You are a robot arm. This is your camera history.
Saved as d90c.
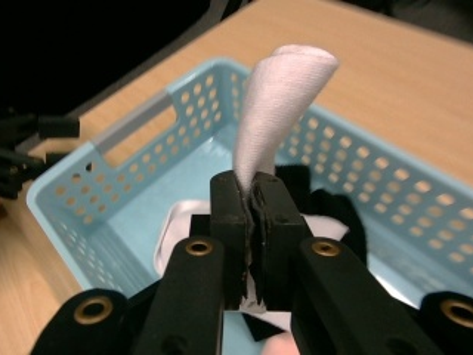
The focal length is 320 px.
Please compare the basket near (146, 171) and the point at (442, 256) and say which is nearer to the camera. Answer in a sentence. Depth-wise, of the basket near (146, 171) and the point at (442, 256), the nearer is the point at (442, 256).
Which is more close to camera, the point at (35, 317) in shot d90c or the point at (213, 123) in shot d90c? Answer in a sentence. Of the point at (35, 317) in shot d90c and the point at (213, 123) in shot d90c, the camera is closer to the point at (35, 317) in shot d90c.
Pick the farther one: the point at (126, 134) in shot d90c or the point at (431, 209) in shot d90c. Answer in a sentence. When the point at (126, 134) in shot d90c and the point at (431, 209) in shot d90c are compared by camera distance, the farther is the point at (126, 134) in shot d90c.
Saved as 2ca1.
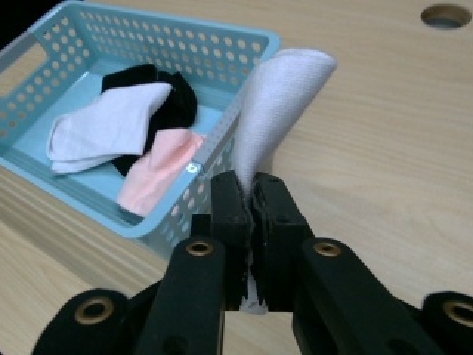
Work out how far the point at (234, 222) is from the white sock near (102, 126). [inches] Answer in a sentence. Taking depth into account, the point at (234, 222) and the white sock near (102, 126) are 11.3 inches apart.
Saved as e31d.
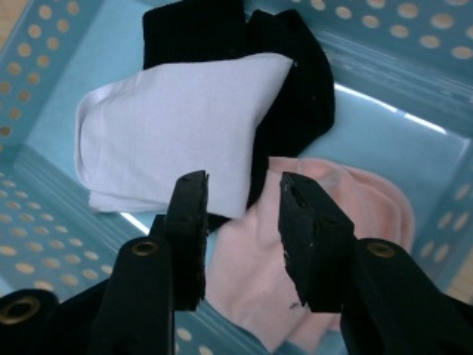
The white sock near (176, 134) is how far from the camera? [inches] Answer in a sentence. The distance from the camera to the white sock near (176, 134) is 6.9 inches.
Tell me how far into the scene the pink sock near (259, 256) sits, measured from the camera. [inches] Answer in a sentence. The range from the camera to the pink sock near (259, 256) is 6.8 inches.
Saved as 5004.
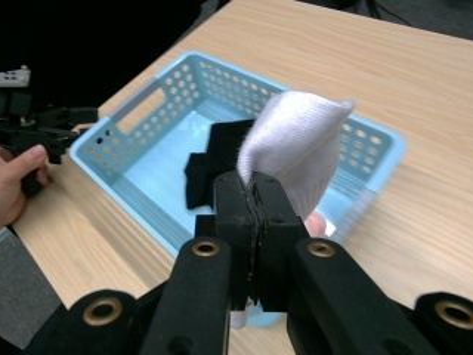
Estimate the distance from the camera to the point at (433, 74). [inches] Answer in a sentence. Seen from the camera, the point at (433, 74) lies at a depth of 17.1 inches.
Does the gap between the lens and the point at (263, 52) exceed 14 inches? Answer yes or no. yes
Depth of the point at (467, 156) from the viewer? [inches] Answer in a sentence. The distance from the camera to the point at (467, 156) comes out to 14.3 inches.
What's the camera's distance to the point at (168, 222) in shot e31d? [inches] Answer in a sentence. The point at (168, 222) in shot e31d has a depth from the camera of 2.9 inches.
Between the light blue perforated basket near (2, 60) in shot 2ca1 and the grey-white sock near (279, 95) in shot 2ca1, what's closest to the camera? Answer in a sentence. In the comparison between the light blue perforated basket near (2, 60) in shot 2ca1 and the grey-white sock near (279, 95) in shot 2ca1, the closer to the camera is the grey-white sock.
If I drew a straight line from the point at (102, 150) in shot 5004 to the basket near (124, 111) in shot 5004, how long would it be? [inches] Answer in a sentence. Taking depth into account, the point at (102, 150) in shot 5004 and the basket near (124, 111) in shot 5004 are 2.2 inches apart.
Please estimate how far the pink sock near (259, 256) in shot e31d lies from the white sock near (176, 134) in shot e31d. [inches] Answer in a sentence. From the pink sock near (259, 256) in shot e31d to the white sock near (176, 134) in shot e31d it is 3.1 inches.
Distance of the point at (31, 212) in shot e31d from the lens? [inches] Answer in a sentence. The estimated depth of the point at (31, 212) in shot e31d from the camera is 7.9 inches.
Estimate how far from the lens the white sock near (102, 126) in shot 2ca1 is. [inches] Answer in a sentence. The range from the camera to the white sock near (102, 126) in shot 2ca1 is 12.7 inches.
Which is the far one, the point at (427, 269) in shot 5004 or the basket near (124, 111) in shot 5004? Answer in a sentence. Ranking the point at (427, 269) in shot 5004 and the basket near (124, 111) in shot 5004 by depth, the farther comes out as the basket near (124, 111) in shot 5004.
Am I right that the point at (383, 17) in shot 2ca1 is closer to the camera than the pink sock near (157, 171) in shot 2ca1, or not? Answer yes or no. no
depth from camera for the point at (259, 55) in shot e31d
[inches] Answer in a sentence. From the lens, the point at (259, 55) in shot e31d is about 6.5 inches away.
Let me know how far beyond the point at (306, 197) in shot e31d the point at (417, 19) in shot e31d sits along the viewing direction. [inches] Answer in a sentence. The depth offset of the point at (417, 19) in shot e31d relative to the point at (306, 197) in shot e31d is 2.6 inches.
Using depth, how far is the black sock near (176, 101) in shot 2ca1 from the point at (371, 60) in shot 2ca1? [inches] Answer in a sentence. The black sock near (176, 101) in shot 2ca1 and the point at (371, 60) in shot 2ca1 are 8.6 inches apart.
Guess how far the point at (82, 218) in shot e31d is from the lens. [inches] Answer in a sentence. The range from the camera to the point at (82, 218) in shot e31d is 8.8 inches.
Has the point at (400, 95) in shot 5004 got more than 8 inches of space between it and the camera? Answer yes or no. yes
